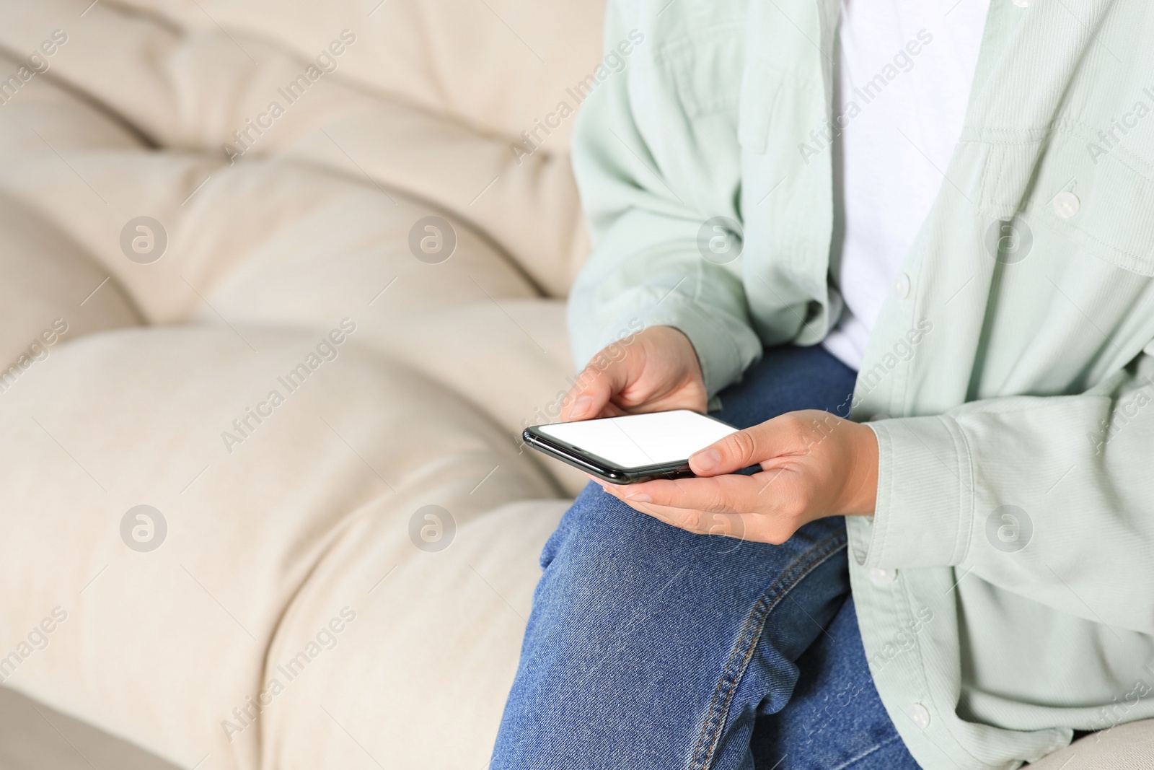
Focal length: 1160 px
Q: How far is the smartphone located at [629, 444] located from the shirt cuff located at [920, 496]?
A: The Euclidean distance from the smartphone located at [629, 444] to the shirt cuff located at [920, 496] measures 184 mm.
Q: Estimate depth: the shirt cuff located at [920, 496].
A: The scene depth at the shirt cuff located at [920, 496] is 724 mm.
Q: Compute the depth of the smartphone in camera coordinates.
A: The smartphone is at a depth of 742 mm.
